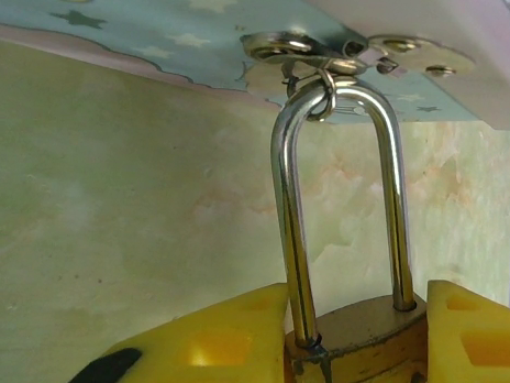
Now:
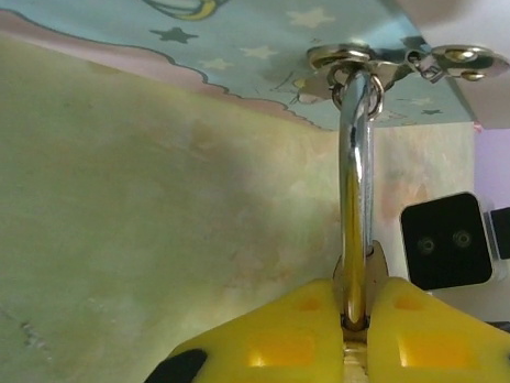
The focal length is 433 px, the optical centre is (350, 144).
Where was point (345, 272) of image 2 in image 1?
moved
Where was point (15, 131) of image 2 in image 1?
out of view
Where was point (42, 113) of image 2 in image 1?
out of view
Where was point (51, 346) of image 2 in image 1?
out of view
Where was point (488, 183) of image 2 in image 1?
out of view
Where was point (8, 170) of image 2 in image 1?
out of view
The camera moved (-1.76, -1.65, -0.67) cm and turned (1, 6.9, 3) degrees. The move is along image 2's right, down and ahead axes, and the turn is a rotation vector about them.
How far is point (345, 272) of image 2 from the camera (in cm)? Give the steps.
Same point in image 1: it moved, so can't triangulate
Depth ≈ 8.0 cm
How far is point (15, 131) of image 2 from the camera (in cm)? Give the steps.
Same point in image 1: out of view, so can't triangulate
Depth ≈ 6.7 cm
